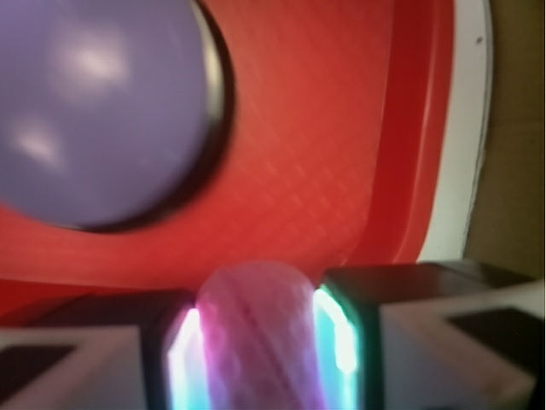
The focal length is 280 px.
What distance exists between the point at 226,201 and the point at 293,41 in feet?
0.214

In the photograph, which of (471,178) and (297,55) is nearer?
(297,55)

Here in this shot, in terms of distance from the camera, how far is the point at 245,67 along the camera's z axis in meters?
0.102

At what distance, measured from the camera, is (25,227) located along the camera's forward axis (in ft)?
0.332

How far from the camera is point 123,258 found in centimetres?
11.0

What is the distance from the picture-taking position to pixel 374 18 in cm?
10.5

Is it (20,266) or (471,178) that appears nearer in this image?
(20,266)

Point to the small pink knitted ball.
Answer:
(257, 334)

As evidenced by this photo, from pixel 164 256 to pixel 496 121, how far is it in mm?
163

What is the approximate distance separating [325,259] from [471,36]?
124 mm

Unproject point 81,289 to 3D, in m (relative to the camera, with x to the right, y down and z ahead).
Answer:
(-0.071, 0.032, 0.108)

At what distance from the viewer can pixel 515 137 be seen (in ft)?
0.378

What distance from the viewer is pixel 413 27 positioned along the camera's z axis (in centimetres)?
10.2

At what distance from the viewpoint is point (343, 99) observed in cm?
11.0

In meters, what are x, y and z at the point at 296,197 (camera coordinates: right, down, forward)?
(0.015, -0.005, 0.116)

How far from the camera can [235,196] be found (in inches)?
4.40

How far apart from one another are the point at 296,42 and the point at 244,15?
21mm
